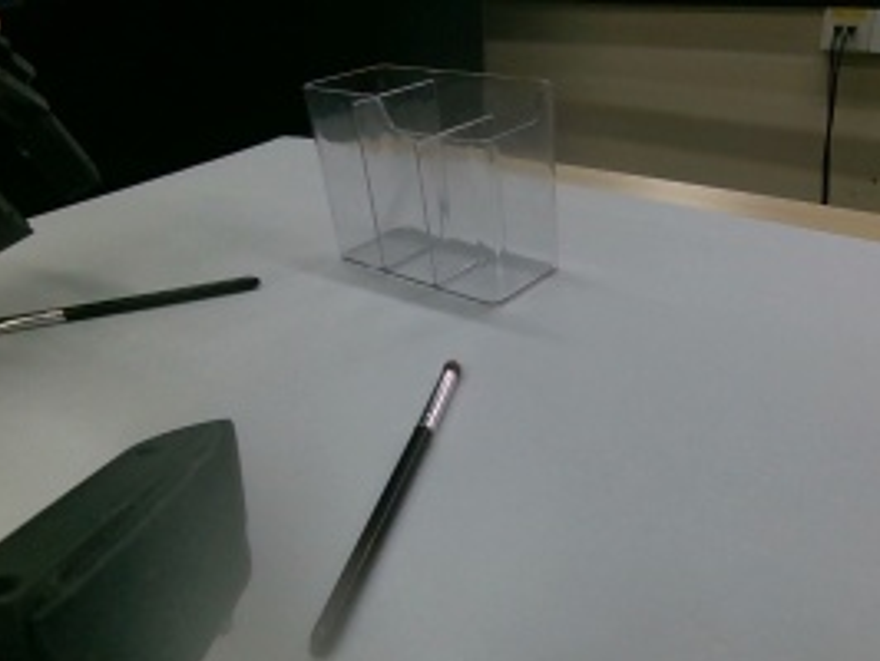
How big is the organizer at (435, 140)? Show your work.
Physical span ≈ 12.0 cm
Edges: (430, 71), (430, 285)
Span in pixels = 285 - 71 = 214 px
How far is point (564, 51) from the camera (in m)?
1.592
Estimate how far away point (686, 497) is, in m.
0.248
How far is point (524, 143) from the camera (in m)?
0.348
